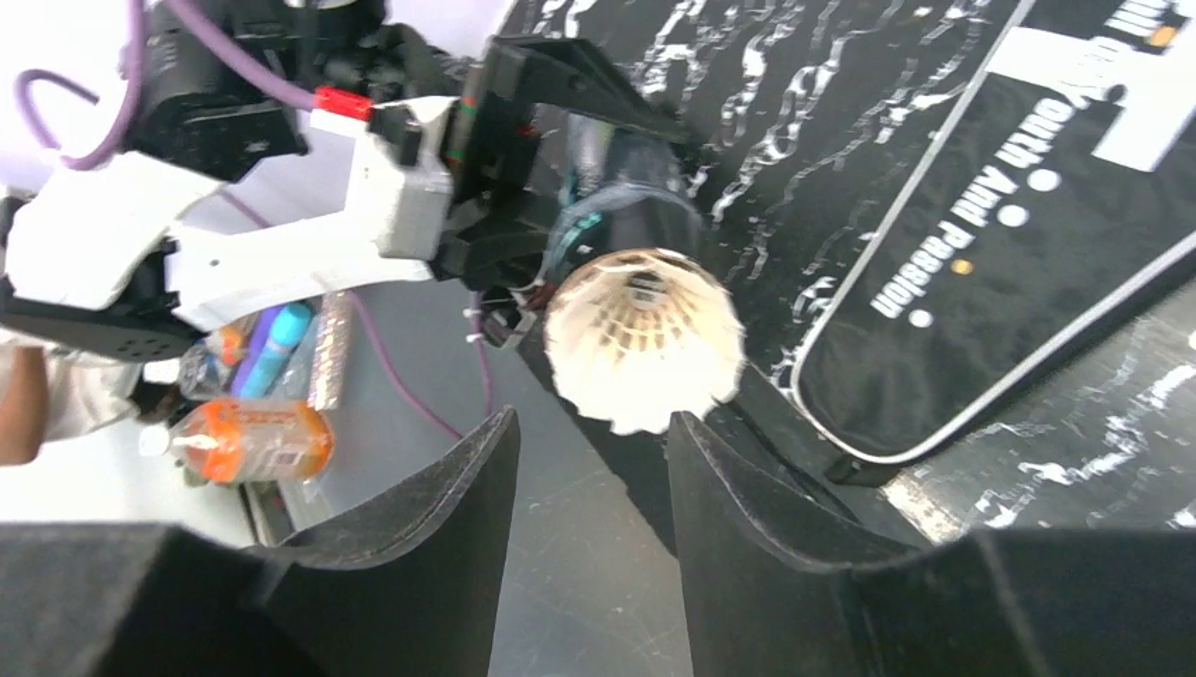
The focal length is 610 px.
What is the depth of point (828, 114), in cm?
44.5
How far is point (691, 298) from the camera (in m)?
0.208
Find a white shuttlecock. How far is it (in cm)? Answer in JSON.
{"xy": [641, 325], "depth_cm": 21.7}
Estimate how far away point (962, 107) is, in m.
0.383
